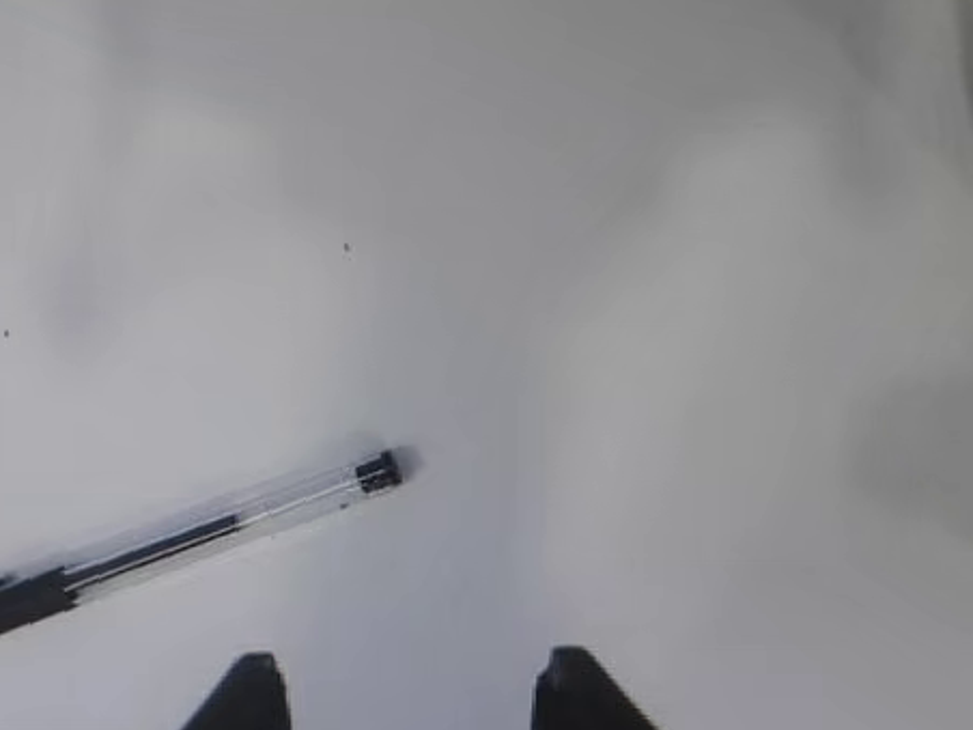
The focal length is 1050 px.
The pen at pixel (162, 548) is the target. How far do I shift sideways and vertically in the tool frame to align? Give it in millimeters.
The gripper should go 54 millimeters left and 47 millimeters down.
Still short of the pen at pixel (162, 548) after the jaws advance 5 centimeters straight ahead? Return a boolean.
True
